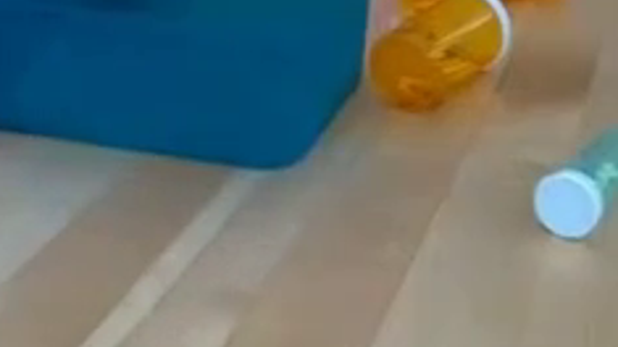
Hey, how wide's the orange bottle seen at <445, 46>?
To grasp the orange bottle seen at <445, 46>, the gripper must open about 4.4 centimeters.
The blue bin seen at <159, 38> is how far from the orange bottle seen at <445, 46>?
A straight line from the orange bottle seen at <445, 46> to the blue bin seen at <159, 38> would be 14.2 centimeters long.
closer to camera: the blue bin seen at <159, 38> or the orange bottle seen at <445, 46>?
Of the blue bin seen at <159, 38> and the orange bottle seen at <445, 46>, the lower depth value goes to the blue bin.
